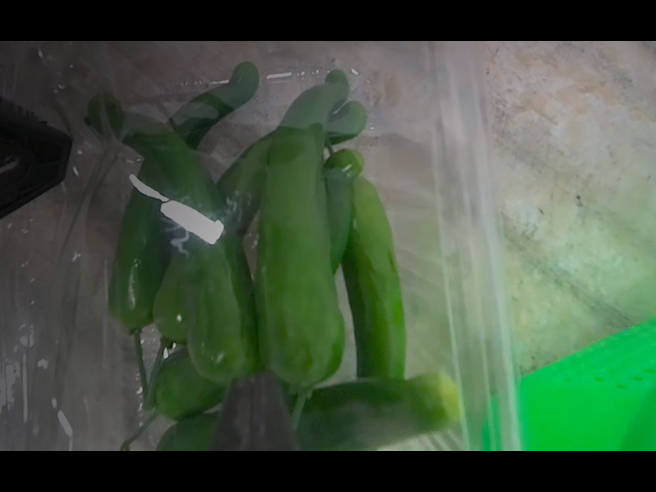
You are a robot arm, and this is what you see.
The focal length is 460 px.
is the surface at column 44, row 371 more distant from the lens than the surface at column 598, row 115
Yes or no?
No
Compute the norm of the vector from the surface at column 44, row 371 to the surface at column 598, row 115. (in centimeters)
Roughly 30.8cm
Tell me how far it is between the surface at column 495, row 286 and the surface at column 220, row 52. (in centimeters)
Roughly 17.1cm
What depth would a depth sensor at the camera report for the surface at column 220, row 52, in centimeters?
Roughly 19.1cm
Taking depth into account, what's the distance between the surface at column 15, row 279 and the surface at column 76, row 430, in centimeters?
Roughly 5.7cm
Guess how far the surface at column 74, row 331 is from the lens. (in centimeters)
Roughly 17.0cm
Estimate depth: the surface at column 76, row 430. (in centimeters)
Roughly 17.3cm
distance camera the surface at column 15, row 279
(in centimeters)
Roughly 16.1cm
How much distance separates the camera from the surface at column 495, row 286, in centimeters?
Roughly 25.2cm
